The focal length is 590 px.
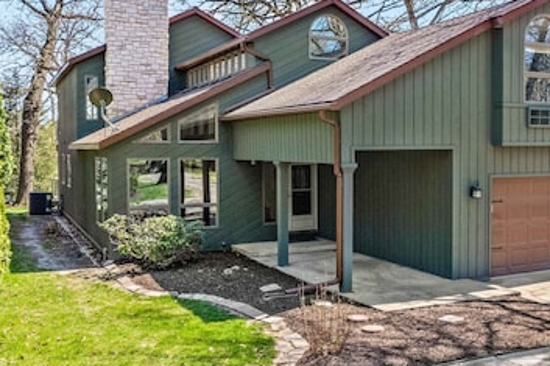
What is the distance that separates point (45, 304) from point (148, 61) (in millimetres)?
8461

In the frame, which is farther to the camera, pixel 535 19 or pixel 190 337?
pixel 535 19

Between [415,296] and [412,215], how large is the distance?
2.28 m

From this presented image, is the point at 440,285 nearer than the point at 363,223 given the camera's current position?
Yes

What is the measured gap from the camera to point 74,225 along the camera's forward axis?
1858 cm

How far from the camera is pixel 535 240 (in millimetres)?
10353

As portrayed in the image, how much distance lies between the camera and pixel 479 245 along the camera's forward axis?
9.79m

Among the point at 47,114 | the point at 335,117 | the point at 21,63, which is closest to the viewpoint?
the point at 335,117

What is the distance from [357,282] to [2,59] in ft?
69.9

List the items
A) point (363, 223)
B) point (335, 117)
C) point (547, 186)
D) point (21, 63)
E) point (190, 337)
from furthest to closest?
point (21, 63)
point (363, 223)
point (547, 186)
point (335, 117)
point (190, 337)

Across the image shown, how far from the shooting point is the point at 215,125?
13.1m

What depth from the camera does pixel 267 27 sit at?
1367cm

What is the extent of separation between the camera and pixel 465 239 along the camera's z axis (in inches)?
381

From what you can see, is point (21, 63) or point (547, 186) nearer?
point (547, 186)

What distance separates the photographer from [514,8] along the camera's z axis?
931cm

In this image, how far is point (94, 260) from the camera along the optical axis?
1293cm

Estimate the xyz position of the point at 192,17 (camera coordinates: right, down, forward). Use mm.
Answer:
(-2418, -4927, 17658)

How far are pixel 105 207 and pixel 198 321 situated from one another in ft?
19.9

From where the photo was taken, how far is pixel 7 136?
83.5 ft

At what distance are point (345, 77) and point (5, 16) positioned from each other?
19657 millimetres

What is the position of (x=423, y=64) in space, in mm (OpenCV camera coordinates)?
(2378, -1903, 9147)

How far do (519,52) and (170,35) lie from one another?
10762 mm

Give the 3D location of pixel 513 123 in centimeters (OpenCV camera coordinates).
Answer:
(409, -101, 965)
